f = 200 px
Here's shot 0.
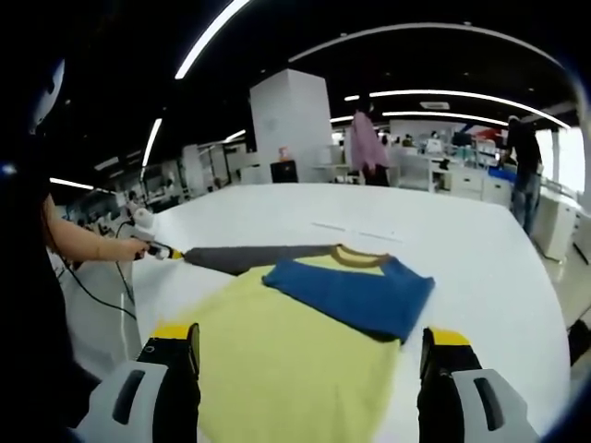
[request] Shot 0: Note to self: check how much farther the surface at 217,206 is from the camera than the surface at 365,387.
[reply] 0.96 m
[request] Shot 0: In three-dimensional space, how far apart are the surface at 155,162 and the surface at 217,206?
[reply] 4.51 m
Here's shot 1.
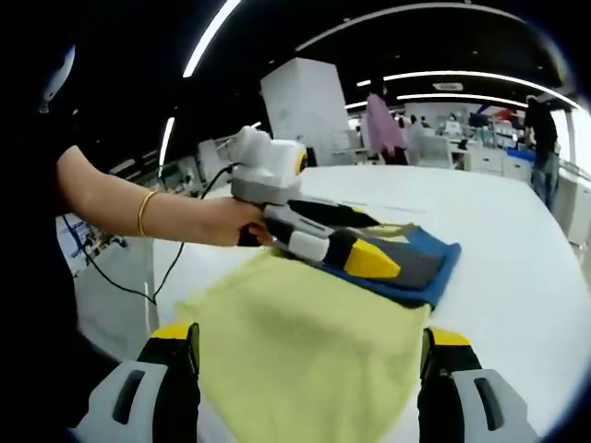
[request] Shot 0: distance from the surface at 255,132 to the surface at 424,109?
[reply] 4.51 m
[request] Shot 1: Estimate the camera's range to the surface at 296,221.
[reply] 0.16 m
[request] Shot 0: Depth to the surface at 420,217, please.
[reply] 0.55 m
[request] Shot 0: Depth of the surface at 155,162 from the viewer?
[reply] 3.66 m
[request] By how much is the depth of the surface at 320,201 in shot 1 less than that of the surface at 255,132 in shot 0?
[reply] 2.95 m
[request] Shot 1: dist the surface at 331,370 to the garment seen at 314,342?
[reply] 0.04 m
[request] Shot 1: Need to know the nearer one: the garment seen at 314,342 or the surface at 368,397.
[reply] the surface at 368,397
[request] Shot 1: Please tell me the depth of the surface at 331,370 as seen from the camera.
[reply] 0.16 m
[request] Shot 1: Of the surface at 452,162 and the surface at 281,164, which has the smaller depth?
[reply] the surface at 281,164
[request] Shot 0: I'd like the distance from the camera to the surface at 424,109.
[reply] 3.81 m
